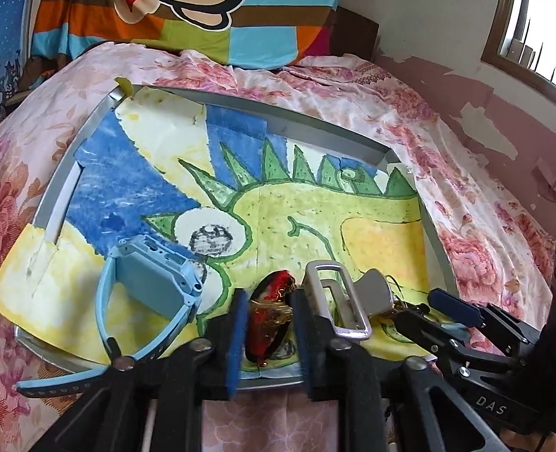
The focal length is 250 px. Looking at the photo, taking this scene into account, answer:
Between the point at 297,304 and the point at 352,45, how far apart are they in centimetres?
176.3

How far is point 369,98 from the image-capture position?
932 mm

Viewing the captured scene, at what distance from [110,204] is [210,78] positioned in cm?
32.8

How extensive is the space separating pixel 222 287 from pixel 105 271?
80 millimetres

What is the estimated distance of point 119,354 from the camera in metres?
0.077

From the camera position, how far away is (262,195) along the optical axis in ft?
0.731

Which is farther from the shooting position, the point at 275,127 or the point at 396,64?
the point at 396,64

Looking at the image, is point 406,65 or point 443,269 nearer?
point 443,269

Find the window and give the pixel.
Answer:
[537, 19]

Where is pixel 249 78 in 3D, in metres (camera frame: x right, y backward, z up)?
(-0.081, -0.652, 0.433)

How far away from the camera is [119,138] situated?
189mm

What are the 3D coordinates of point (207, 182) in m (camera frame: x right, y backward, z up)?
(-0.060, -0.208, 0.037)

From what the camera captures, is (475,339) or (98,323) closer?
(98,323)

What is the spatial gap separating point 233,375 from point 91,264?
0.402 ft

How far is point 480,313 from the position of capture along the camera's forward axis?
0.154 meters

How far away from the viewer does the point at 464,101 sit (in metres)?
0.886

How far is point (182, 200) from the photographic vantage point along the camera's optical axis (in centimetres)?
19.0

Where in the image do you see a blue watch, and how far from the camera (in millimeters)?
[150, 287], 119 millimeters

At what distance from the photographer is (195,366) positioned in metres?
0.065
